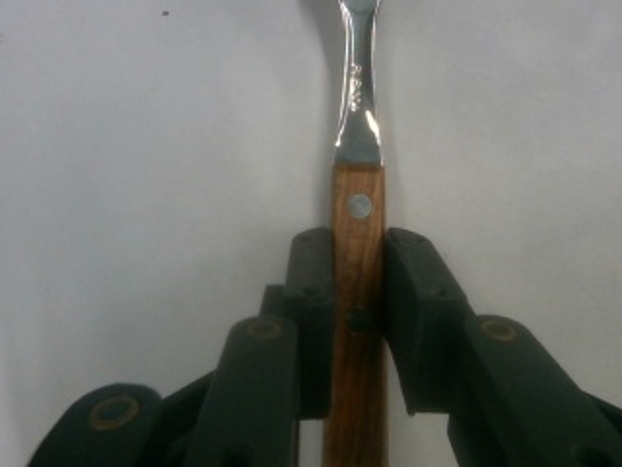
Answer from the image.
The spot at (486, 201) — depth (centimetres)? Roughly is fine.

I'd say 12 cm.

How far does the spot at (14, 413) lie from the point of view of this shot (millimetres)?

113 mm from the camera.

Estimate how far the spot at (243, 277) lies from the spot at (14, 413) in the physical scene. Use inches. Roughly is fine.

Estimated: 3 in.

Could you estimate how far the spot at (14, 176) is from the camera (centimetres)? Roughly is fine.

The depth is 12 cm.

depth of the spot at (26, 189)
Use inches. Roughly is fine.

The depth is 5 in.

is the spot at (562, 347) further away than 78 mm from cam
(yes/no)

Yes.

